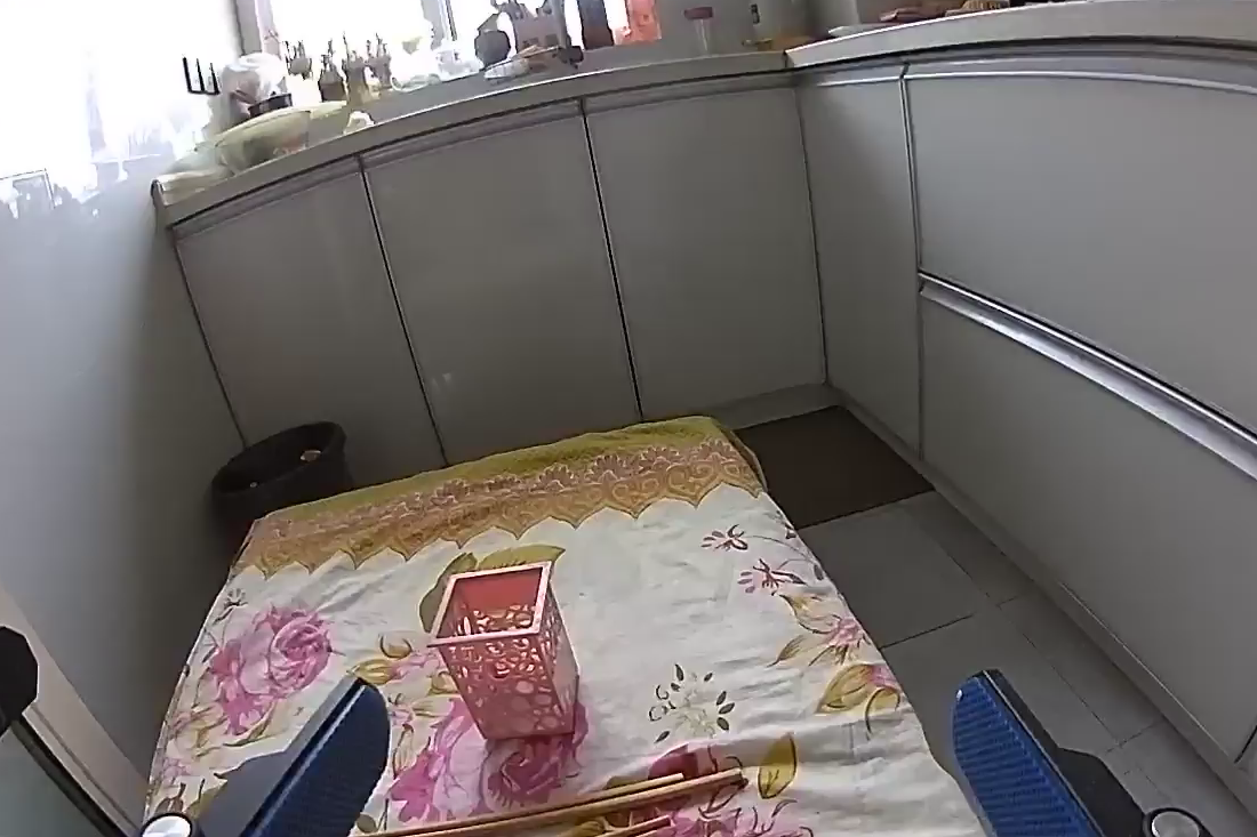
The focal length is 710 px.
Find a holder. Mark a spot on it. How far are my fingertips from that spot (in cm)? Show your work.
Where the fingertips would meet: pixel (677, 683), depth ≈ 12.9 cm
Holder: pixel (509, 660), depth ≈ 44.2 cm
Forward = object depth - fingertip depth = 44.2 - 12.9 = 31.3 cm
Right of the fingertips ≈ -10.7 cm
Down from the fingertips ≈ 7.5 cm
Straight-line distance = √(forward² + right² + down²) = √(31.3² + (-10.7)² + 7.5²) = 33.9 cm
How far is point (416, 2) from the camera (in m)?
1.444
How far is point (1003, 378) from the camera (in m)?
0.850
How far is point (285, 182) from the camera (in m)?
1.032
